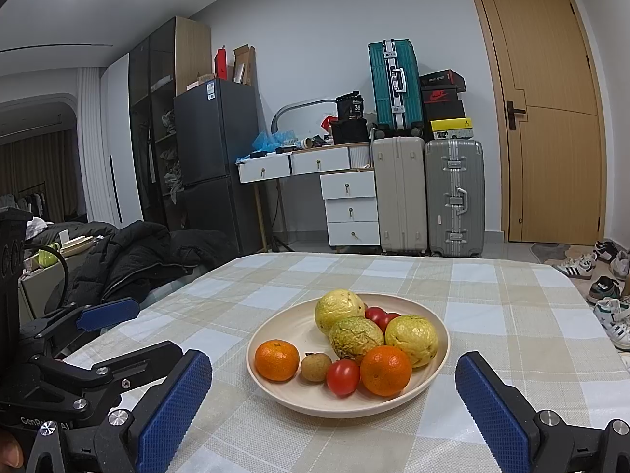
The red tomato seen at <342, 378> is approximately 0.030 m in width.
The vector from the red tomato seen at <342, 378> to the cream plate seen at <294, 325> has a length of 0.130 m.
Of the bright orange mandarin seen at <385, 369> and the cream plate seen at <294, 325>, the one in front from the camera's view is the bright orange mandarin.
